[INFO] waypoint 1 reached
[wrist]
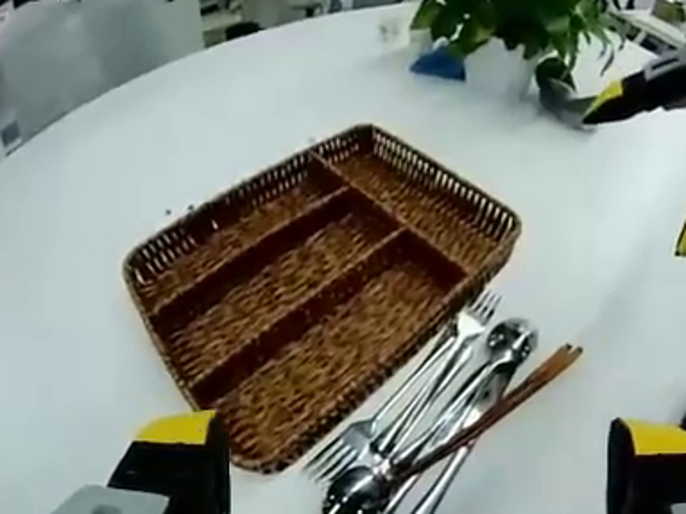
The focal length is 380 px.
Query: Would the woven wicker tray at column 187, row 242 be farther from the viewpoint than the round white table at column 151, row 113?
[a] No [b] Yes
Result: [a]
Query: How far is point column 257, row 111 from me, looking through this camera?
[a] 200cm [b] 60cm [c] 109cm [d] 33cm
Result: [b]
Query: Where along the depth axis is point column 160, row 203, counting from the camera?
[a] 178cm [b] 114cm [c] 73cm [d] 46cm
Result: [d]
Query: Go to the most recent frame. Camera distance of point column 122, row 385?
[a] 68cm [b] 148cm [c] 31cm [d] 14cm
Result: [c]
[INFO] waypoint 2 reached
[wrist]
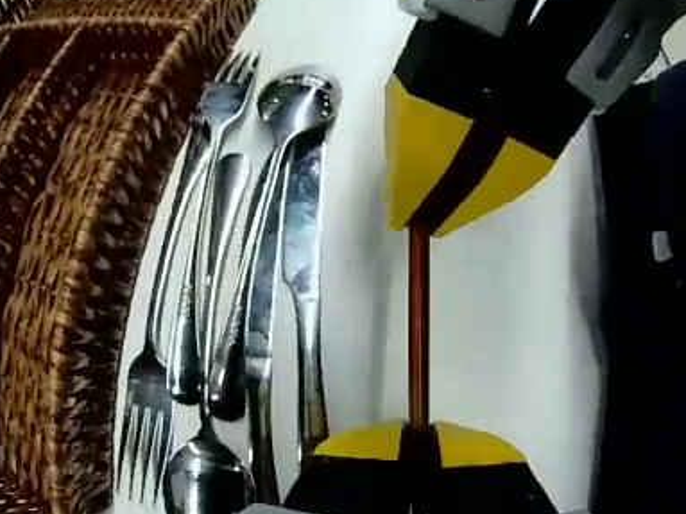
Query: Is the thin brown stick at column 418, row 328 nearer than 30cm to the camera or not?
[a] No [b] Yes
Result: [b]
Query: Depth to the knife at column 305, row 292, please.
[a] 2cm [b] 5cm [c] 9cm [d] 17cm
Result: [d]
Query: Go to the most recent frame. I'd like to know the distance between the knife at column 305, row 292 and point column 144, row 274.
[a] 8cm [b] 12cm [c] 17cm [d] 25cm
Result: [a]
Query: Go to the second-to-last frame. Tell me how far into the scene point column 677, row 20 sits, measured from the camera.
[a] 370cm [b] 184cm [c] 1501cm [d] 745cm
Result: [b]
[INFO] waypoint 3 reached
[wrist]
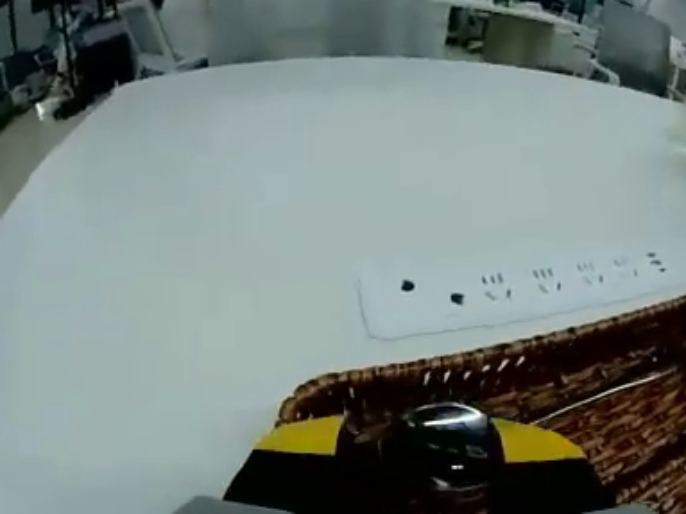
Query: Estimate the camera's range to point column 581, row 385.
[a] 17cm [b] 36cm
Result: [a]
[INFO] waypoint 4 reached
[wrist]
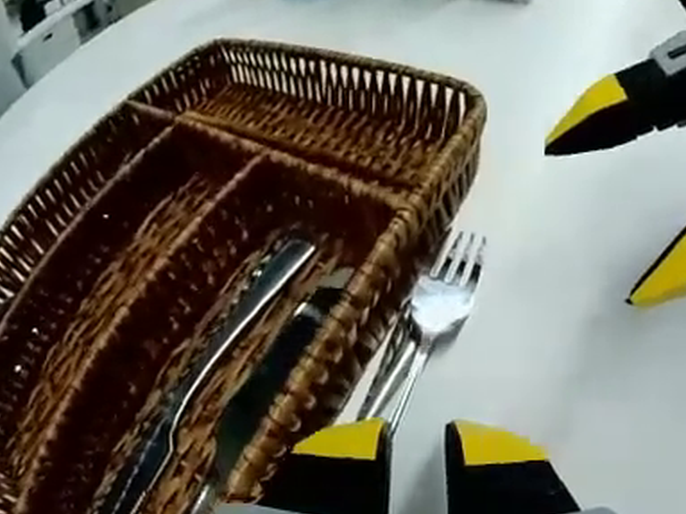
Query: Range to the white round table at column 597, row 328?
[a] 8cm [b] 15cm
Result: [b]
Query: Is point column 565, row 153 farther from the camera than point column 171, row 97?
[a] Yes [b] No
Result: [b]
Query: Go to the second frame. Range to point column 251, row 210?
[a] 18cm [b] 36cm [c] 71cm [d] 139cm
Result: [a]
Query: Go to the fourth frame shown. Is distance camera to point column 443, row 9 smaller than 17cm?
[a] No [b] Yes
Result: [a]
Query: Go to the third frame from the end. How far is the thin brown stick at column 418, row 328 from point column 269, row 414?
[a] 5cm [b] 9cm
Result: [b]
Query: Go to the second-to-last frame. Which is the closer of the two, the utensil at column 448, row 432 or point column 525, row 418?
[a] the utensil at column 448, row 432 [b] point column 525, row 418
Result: [a]
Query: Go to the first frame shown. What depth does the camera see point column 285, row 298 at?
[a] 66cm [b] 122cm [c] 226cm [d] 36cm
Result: [d]
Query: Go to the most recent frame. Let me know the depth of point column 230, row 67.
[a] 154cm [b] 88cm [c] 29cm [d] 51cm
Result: [c]
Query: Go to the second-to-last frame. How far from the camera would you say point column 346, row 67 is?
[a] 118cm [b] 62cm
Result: [b]
